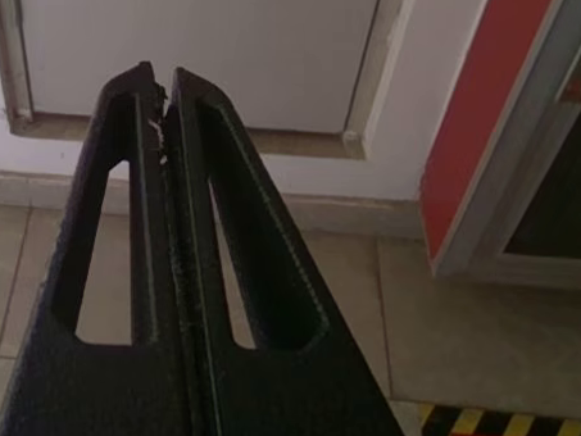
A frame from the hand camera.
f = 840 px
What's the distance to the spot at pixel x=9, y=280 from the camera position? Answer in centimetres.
About 134.0 centimetres.
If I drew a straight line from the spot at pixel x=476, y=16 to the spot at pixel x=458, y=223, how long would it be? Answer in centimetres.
About 27.4 centimetres.
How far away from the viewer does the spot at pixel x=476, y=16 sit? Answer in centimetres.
About 114.5 centimetres.
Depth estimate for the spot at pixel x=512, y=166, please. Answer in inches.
About 43.5 inches.
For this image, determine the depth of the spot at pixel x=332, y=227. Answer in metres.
About 1.482 metres.
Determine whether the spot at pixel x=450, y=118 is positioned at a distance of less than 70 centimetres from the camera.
No.
